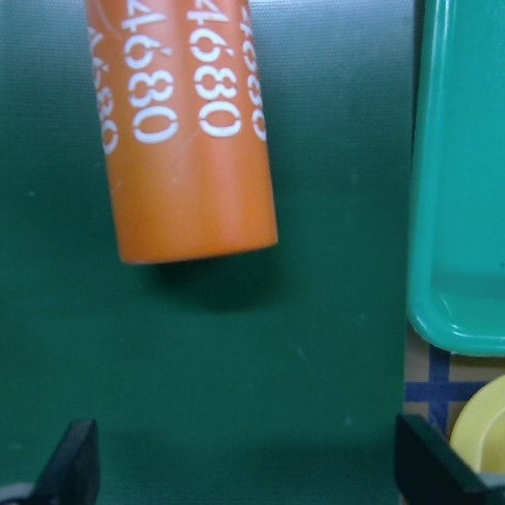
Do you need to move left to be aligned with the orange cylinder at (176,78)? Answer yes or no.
yes
